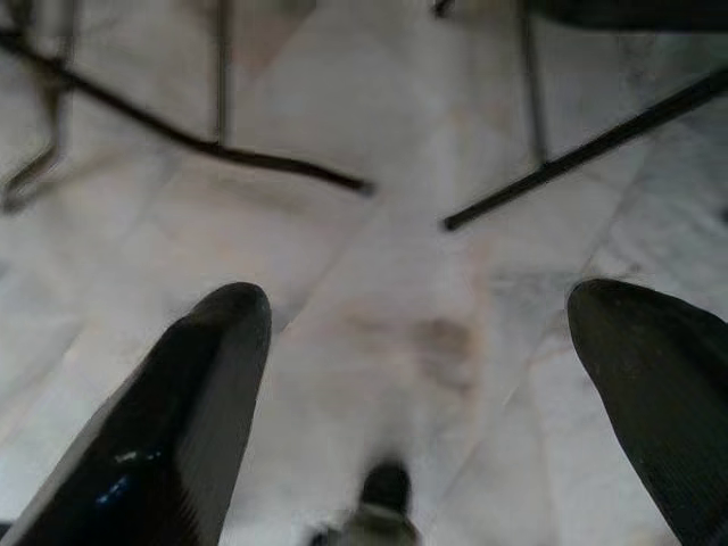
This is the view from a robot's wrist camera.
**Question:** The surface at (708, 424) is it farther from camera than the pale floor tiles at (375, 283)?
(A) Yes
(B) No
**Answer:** (B)

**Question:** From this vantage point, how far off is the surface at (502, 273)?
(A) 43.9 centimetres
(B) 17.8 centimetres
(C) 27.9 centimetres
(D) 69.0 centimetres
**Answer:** (D)

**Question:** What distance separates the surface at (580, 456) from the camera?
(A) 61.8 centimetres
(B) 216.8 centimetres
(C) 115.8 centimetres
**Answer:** (A)

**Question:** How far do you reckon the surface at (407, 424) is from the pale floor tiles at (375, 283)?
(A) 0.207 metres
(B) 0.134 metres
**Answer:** (A)

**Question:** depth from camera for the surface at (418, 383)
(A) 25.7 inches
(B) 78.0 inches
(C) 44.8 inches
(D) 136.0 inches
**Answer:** (A)

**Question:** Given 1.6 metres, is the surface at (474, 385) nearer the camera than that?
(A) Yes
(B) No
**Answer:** (A)

